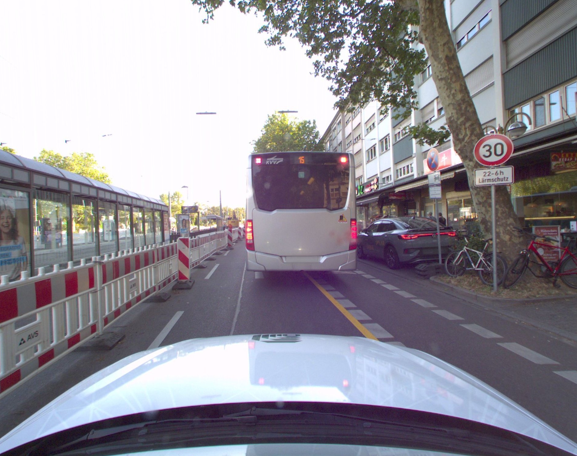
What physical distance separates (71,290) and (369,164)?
29221mm

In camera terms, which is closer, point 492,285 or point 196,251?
point 492,285

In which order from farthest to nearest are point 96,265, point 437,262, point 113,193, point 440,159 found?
point 113,193, point 437,262, point 440,159, point 96,265

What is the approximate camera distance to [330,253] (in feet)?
21.9

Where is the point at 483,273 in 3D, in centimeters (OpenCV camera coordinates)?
(426, 99, 678)

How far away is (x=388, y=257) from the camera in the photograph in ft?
31.6

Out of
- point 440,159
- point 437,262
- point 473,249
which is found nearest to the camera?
point 473,249

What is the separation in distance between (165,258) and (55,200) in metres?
5.28

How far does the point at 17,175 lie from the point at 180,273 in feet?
12.4

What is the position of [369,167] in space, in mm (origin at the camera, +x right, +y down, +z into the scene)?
(7914, -5919, 29490)

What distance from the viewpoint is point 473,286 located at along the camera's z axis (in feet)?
21.0

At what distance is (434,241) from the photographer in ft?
28.2

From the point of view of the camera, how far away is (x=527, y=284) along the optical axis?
609 cm

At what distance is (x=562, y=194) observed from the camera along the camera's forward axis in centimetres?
1717

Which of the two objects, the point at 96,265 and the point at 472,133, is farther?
the point at 472,133

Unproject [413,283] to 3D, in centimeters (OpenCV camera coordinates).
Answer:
(309, 134, 756)

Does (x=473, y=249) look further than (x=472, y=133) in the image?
Yes

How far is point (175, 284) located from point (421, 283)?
5929mm

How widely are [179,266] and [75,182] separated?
3571mm

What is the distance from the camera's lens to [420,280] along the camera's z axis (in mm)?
7711

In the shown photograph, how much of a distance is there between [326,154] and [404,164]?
57.0 ft

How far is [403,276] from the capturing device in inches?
329

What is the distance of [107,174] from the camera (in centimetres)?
6550
